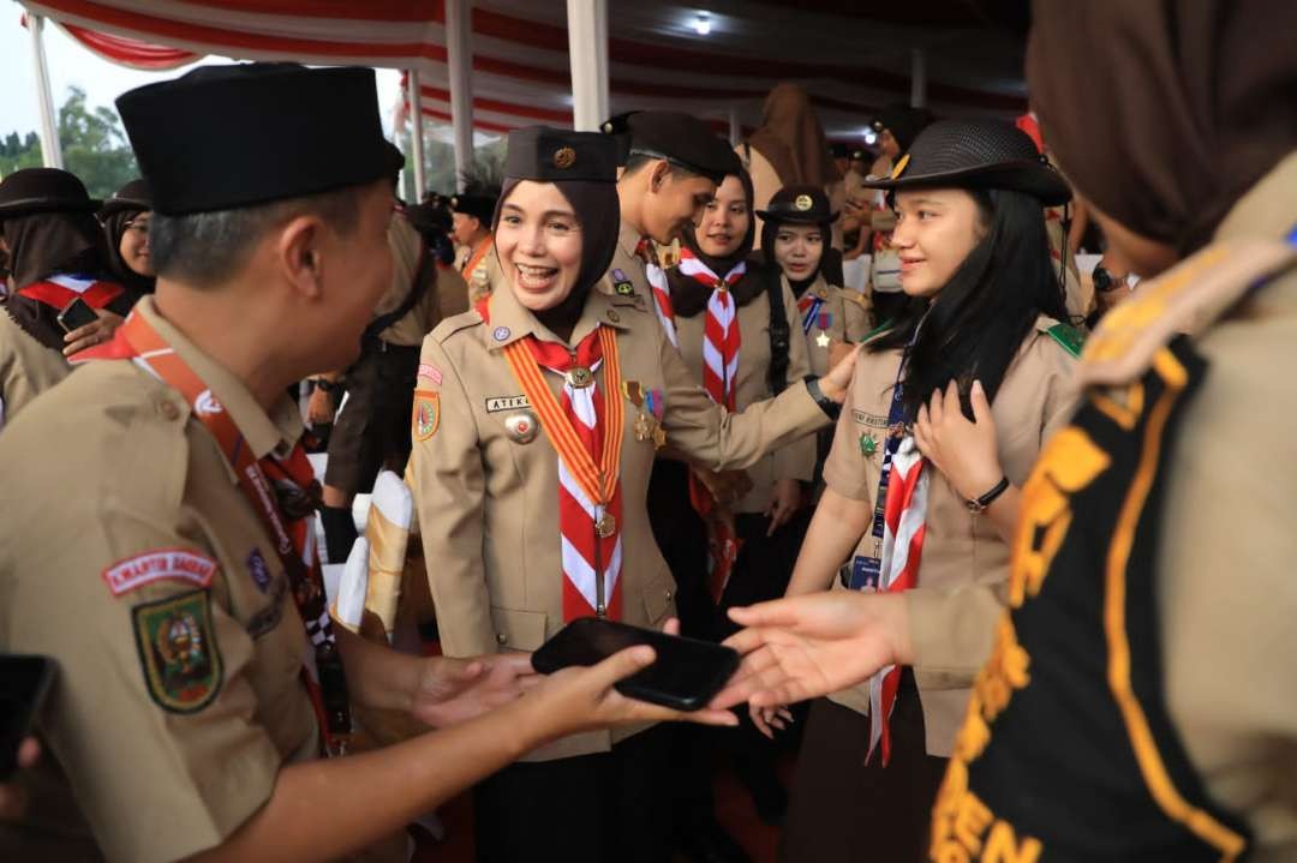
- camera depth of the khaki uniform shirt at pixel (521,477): 67.6 in
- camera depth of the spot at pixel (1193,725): 29.0 in
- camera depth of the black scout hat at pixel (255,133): 43.1 in
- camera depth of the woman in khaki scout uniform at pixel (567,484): 67.5 in
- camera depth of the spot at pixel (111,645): 37.5 in
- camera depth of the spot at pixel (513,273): 70.9 in
